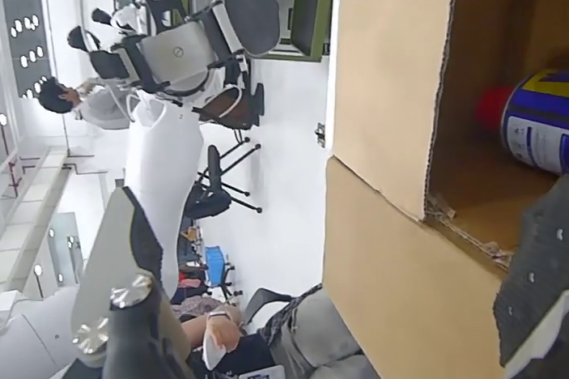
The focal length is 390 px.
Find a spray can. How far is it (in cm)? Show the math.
Location: (545, 118)
Opposite edges: (515, 157), (563, 70)
Size in the image = √((563 - 515)² + (157 - 70)²) = 99 px
True size ≈ 6.2 cm
Distance from the camera = focal length × true size / size in the image = 390 × 6.2 / 99 = 24.4 cm
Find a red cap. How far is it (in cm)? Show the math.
Location: (491, 104)
Opposite edges: (484, 128), (499, 87)
Size in the image = √((499 - 484)² + (128 - 87)²) = 44 px
True size ≈ 3.2 cm
Distance from the camera = focal length × true size / size in the image = 390 × 3.2 / 44 = 28.4 cm
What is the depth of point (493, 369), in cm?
15.8
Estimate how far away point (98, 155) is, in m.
5.714
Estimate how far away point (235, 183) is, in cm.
393.4
